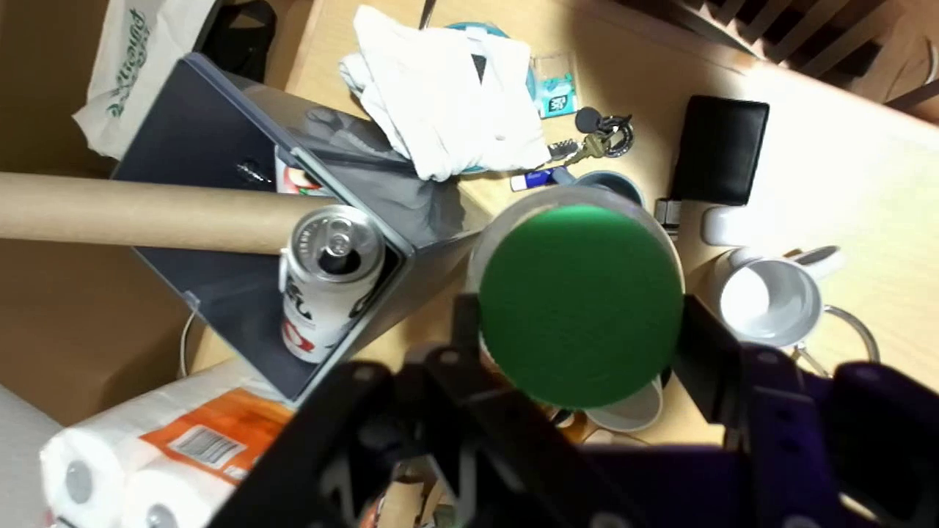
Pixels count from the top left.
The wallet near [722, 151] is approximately 8 centimetres in width.
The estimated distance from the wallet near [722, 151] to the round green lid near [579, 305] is 51 centimetres.
